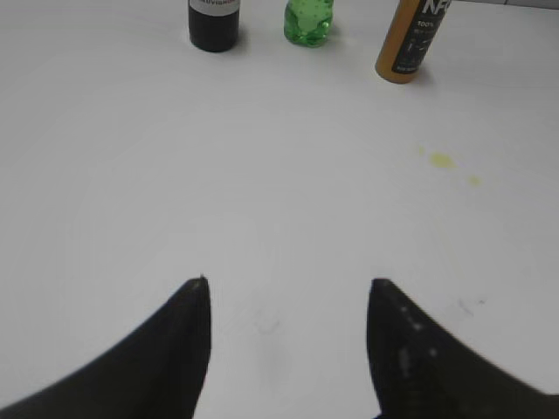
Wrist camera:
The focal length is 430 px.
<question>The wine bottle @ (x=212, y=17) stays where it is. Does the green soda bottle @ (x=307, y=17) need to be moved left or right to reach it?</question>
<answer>Left.</answer>
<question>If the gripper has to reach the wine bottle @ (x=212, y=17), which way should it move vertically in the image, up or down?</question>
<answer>Up.</answer>
